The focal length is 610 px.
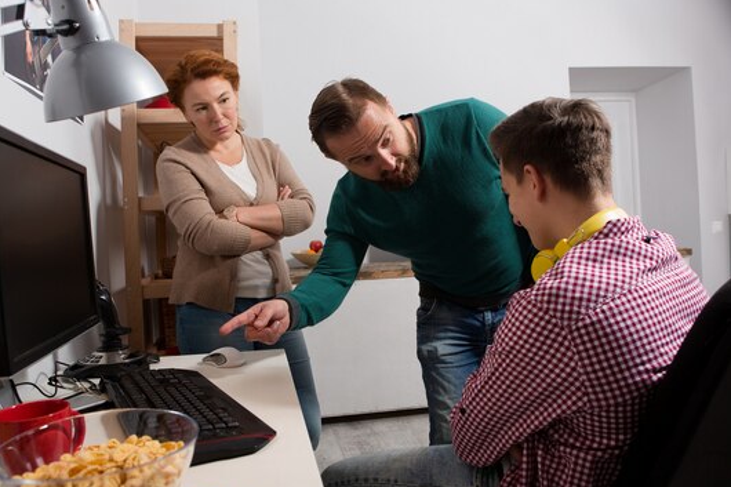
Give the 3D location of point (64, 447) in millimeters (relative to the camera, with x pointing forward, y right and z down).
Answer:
(643, -323, 219)

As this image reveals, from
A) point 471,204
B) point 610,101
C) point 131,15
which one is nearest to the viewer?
point 471,204

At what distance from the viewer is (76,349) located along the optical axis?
4.97 ft

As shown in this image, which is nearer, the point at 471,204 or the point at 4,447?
the point at 4,447

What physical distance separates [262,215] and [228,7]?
1733 mm

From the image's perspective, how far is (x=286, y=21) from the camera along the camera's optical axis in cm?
324

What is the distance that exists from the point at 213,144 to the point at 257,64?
49.7 inches

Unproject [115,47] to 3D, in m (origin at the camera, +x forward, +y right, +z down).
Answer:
(0.82, -0.34, -0.27)

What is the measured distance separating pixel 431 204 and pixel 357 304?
4.92 feet

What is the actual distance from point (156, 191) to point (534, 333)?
7.66ft

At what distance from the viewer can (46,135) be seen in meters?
1.39

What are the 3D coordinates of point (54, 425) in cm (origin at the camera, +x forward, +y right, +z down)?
(63, -33, 19)

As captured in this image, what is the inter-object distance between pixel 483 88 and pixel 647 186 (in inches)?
68.4

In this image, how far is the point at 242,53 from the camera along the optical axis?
9.41ft

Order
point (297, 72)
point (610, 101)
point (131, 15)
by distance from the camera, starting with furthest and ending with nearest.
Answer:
point (610, 101)
point (297, 72)
point (131, 15)

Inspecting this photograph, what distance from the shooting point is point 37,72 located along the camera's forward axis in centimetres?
132

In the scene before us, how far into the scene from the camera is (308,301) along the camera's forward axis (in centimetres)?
140

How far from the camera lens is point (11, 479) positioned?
1.60 feet

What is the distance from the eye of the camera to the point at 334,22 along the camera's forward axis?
3295 millimetres

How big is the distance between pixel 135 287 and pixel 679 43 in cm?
363

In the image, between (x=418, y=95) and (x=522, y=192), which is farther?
(x=418, y=95)

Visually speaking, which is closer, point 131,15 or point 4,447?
point 4,447

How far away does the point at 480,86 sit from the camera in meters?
3.47
